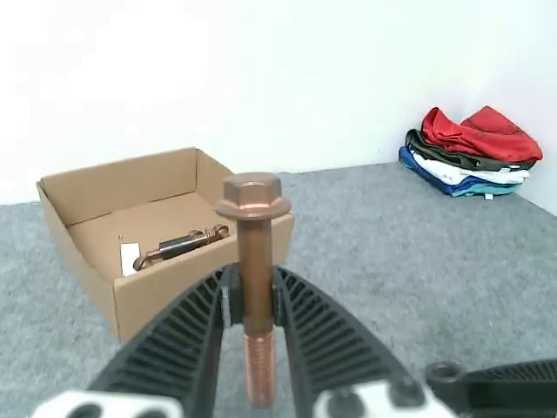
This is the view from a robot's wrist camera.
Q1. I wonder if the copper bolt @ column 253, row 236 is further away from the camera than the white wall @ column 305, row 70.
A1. No.

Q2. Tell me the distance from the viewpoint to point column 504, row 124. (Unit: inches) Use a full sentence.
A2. From where the picture was taken, point column 504, row 124 is about 25.4 in away.

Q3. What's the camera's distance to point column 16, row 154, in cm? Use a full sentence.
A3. In camera coordinates, point column 16, row 154 has a depth of 44.6 cm.

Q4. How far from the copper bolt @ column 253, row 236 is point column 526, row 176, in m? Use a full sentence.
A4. The distance from point column 526, row 176 to the copper bolt @ column 253, row 236 is 0.644 m.

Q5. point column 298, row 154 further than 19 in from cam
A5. Yes.

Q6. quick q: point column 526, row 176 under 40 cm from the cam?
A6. No.

